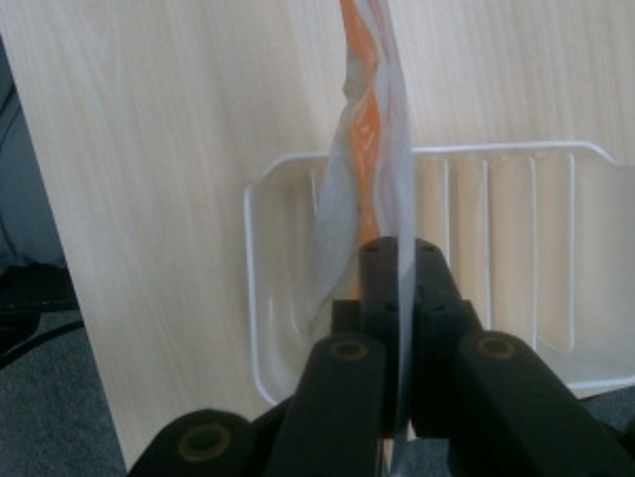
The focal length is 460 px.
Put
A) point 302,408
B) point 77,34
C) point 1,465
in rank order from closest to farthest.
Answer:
point 302,408 < point 77,34 < point 1,465

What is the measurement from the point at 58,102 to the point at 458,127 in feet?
0.907

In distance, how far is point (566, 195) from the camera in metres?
0.299

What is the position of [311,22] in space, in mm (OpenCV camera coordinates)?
(-4, -149, 318)

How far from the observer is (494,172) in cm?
30.9

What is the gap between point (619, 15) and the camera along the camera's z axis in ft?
1.045

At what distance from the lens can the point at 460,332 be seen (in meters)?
0.078

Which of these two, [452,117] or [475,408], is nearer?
[475,408]

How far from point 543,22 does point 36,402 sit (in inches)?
42.23

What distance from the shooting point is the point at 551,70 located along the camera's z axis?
0.322 meters

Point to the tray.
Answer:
[541,216]

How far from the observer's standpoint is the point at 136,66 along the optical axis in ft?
1.053

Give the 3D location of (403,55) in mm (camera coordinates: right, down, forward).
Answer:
(62, -129, 321)

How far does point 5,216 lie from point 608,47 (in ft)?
1.615

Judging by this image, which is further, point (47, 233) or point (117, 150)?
point (47, 233)

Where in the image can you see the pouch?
(368, 117)

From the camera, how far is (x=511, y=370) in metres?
0.065

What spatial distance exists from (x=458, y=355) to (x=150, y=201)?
29.7 centimetres

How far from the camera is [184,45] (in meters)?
0.320
